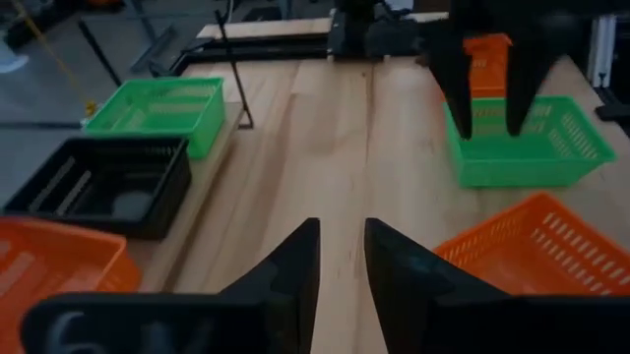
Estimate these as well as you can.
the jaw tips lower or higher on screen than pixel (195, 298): higher
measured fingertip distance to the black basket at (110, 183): 0.390 m
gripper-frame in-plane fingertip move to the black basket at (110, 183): 0.268 m to the left; 0.082 m down
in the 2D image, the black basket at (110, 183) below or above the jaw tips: above
